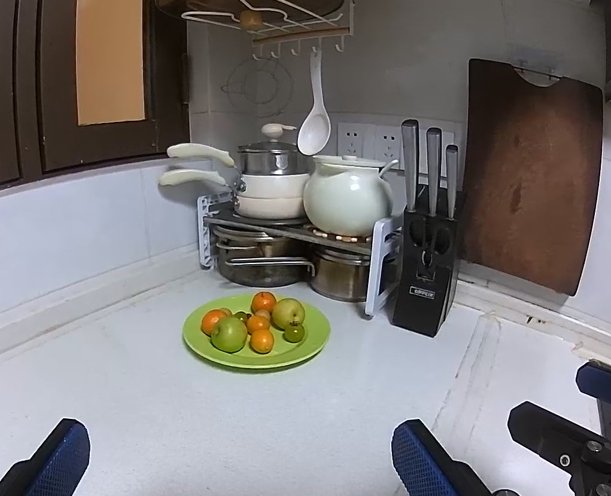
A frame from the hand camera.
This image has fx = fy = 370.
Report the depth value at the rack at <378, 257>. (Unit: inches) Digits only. 22.5
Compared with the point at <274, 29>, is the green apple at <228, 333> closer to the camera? yes
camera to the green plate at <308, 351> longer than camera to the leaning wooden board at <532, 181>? no
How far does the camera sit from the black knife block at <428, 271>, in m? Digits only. 0.563
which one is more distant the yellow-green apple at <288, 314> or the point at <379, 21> point at <379, 21>
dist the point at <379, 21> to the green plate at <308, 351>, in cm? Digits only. 66.6
